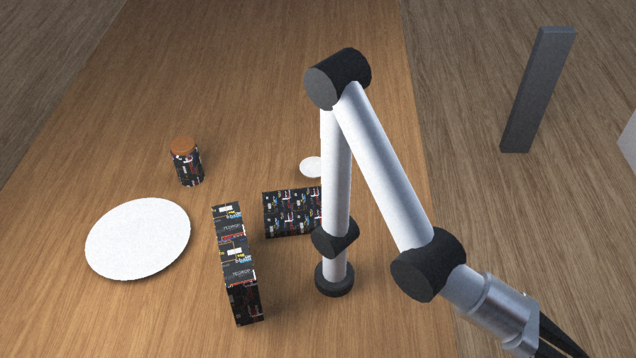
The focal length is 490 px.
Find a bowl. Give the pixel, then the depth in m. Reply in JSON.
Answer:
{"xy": [311, 167], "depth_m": 1.361}

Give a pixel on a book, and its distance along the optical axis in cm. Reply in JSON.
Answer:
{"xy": [292, 212], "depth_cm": 122.2}

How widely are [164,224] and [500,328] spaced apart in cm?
87.2

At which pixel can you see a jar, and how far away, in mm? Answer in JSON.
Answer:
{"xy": [187, 160], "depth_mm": 1245}

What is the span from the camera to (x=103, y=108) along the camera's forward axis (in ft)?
5.141

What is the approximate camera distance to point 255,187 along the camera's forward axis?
4.318 ft

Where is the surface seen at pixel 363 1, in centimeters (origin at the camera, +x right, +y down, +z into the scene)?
(19.4, -74.9, 205.3)

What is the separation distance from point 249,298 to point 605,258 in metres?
1.624

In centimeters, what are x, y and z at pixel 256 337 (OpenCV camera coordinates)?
(-12.9, 33.2, 101.6)

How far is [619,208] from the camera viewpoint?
6.978 ft

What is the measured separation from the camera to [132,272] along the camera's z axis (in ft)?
3.665

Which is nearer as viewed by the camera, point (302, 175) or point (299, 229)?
point (299, 229)

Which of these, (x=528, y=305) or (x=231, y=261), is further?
(x=231, y=261)

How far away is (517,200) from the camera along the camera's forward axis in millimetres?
2166

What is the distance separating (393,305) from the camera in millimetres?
1065

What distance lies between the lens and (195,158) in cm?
125.9

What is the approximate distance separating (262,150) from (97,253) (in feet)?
1.697

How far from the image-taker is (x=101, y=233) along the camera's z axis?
1194mm

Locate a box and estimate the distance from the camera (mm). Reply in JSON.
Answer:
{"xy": [237, 264], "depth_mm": 954}

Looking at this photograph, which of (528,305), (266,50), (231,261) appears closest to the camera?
(528,305)

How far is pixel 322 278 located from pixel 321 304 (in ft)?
0.182
